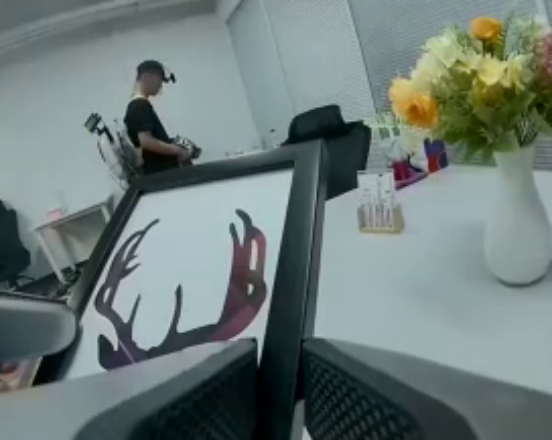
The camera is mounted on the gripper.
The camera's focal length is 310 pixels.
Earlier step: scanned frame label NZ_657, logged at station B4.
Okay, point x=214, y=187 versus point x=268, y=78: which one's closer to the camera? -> Point x=214, y=187
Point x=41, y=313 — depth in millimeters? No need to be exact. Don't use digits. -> One hundred twenty-four millimetres
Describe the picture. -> A gripper is at a black-framed antler print by a white table with a vase of flowers, while a person in a black cap stands in the background.
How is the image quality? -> Bright but soft and slightly blurry
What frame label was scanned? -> NZ_657
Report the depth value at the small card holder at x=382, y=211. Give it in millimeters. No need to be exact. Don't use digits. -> Six hundred seventy-four millimetres
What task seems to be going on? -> Handling a framed picture
